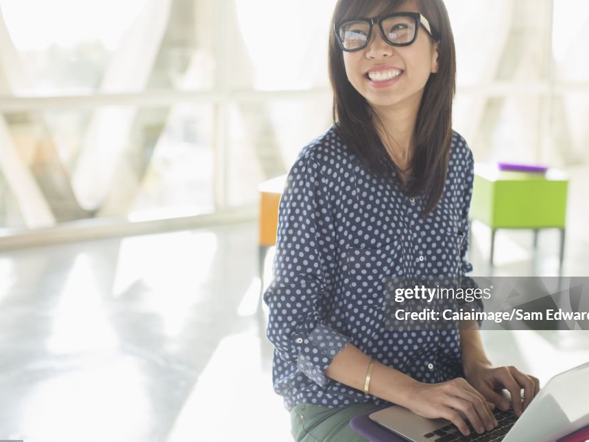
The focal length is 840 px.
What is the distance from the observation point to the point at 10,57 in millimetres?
5903

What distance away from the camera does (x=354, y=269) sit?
1.78m

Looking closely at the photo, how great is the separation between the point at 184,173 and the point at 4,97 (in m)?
1.68

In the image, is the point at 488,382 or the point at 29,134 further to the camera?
the point at 29,134

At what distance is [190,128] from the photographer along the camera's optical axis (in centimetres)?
686

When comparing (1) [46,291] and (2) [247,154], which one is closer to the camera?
(1) [46,291]

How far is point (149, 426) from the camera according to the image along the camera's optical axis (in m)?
3.14

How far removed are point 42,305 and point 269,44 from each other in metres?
3.54

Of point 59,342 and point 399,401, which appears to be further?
point 59,342

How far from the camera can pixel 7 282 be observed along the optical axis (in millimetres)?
4925

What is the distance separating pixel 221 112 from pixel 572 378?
5.63m

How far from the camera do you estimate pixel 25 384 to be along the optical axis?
350 cm

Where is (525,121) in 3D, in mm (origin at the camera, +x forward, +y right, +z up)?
(8860, 2449, 1058)

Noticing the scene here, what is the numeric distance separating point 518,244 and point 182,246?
7.80 ft

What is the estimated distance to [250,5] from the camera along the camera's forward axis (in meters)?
7.03

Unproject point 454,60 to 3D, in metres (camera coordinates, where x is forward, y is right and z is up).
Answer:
(1.89, 0.36, 0.36)

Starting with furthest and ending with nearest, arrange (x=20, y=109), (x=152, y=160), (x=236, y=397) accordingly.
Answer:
1. (x=152, y=160)
2. (x=20, y=109)
3. (x=236, y=397)

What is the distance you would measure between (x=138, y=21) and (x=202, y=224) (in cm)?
165

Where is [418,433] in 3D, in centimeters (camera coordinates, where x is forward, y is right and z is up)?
(159, 24, -40)

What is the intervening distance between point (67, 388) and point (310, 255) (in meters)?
2.09

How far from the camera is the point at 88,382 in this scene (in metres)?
3.52

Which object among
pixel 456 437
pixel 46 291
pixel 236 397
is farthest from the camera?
pixel 46 291

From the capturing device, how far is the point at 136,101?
247 inches
